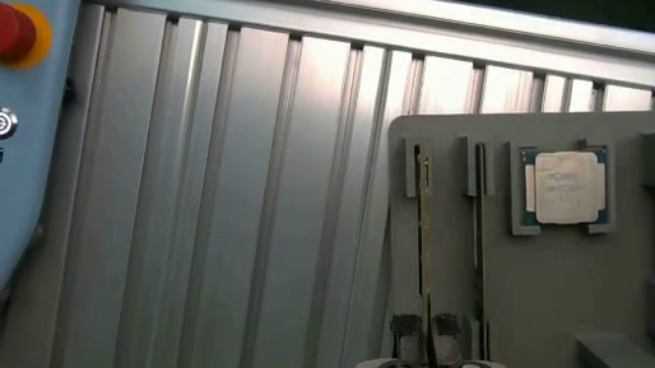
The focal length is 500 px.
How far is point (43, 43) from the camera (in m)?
0.279
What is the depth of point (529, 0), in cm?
115.5
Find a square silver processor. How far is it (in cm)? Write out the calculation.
Position in the image: (565, 181)
Edges: (526, 187), (604, 187)
Apparent span = 604 - 526 = 78 px
Physical span ≈ 4.8 cm
Depth = focal length · physical span / apparent span = 500 · 4.8 / 78 = 30.8 cm
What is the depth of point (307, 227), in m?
0.319
